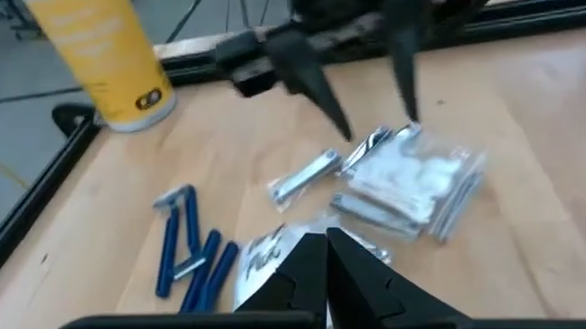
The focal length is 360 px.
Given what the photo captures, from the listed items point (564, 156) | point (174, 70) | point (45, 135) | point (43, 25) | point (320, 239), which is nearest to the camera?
point (320, 239)

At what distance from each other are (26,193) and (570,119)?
0.600 metres

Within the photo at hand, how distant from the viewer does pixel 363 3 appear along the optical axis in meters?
0.238

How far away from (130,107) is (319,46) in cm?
33.1

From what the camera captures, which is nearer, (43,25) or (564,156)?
(564,156)

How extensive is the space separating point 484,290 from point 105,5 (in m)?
0.471

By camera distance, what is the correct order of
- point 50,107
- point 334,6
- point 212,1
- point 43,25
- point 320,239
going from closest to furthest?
point 320,239 → point 334,6 → point 43,25 → point 50,107 → point 212,1

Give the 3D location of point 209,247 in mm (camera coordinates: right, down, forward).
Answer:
(-74, 74, 317)

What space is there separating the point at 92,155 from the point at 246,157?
0.230m

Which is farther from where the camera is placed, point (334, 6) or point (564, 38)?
point (564, 38)

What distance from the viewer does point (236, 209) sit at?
0.359 meters

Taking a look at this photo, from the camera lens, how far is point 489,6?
20.09 inches

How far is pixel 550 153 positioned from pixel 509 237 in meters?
0.108

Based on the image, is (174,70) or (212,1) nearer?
(174,70)

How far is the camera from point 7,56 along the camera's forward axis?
12.017 feet

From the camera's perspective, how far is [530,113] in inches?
14.70

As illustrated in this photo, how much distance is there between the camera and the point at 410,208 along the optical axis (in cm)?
31.1

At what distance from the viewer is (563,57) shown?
431 millimetres

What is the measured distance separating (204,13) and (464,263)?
3.370 metres

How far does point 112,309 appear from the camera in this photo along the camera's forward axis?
30.2 cm

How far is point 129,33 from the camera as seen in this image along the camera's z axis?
1.460 feet

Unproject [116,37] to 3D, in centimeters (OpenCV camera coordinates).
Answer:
(-21.2, -15.2, 43.1)

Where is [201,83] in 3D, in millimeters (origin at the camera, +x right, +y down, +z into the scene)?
(-144, -126, 569)
